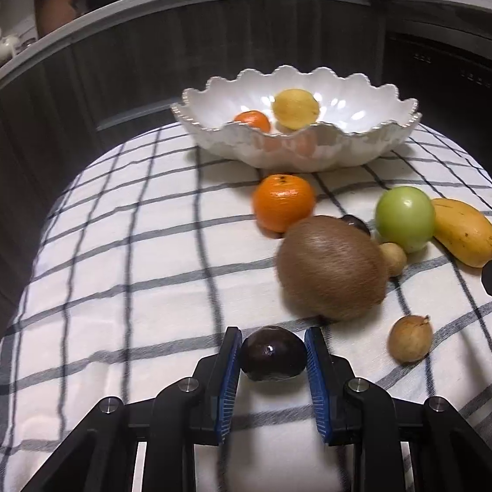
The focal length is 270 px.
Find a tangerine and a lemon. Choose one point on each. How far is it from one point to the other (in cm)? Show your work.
Tangerine: pixel (284, 202), depth ≈ 18.4 cm
Lemon: pixel (296, 108), depth ≈ 27.3 cm
Offset across the image ≈ 14.0 cm
Depth offset = 27.3 - 18.4 = 8.9 cm
Straight-line distance = sqrt(offset across the image^2 + depth offset^2) = sqrt(14.0^2 + 8.9^2) = 16.6 cm
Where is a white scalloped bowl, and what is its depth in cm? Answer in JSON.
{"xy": [346, 149], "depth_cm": 20.2}
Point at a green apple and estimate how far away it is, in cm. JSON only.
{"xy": [405, 218], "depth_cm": 16.3}
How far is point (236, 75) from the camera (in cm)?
68.7
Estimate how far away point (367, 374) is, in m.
0.13
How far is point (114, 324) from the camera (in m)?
0.16
